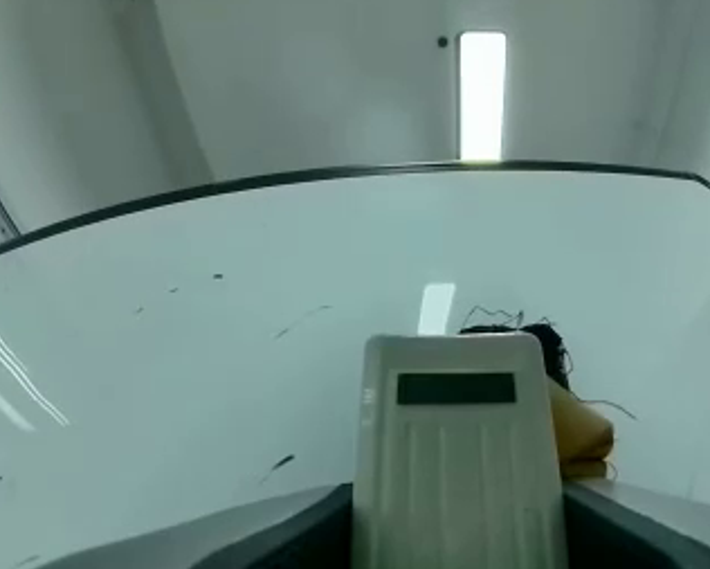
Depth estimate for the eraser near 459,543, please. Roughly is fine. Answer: 7 cm
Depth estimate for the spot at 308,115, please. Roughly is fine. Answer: 171 cm
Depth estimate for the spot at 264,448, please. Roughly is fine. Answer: 12 cm
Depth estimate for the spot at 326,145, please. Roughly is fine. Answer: 181 cm
